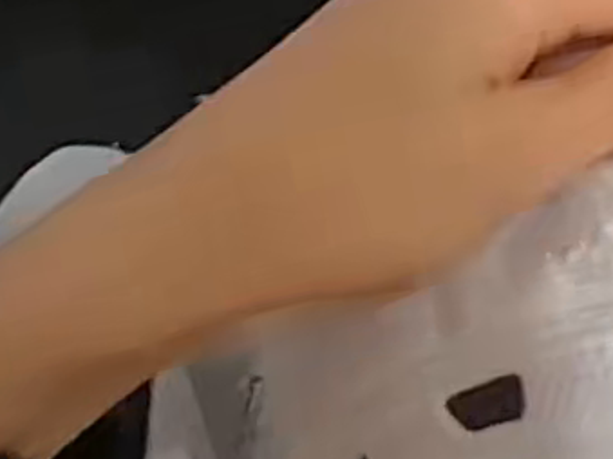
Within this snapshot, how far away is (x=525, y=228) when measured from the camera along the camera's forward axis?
0.756 ft

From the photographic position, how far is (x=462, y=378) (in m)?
0.230

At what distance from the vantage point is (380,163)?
206 millimetres

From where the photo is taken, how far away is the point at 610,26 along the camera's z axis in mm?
227

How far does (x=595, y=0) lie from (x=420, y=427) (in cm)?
9.6

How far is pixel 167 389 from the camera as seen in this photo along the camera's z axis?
0.272 meters

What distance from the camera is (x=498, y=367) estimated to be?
0.738 feet

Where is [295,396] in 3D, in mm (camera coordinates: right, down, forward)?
(-2, 38, 259)

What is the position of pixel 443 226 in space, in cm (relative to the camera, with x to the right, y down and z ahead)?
(2.6, -0.1, 20.9)

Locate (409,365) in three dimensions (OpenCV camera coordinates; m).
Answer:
(0.022, 0.029, 0.236)

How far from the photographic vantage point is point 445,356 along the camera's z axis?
0.232m

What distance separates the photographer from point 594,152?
0.219 meters

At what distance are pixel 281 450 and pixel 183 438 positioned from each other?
0.083 feet

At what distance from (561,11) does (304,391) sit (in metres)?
0.103

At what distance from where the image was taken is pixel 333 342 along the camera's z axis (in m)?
0.250
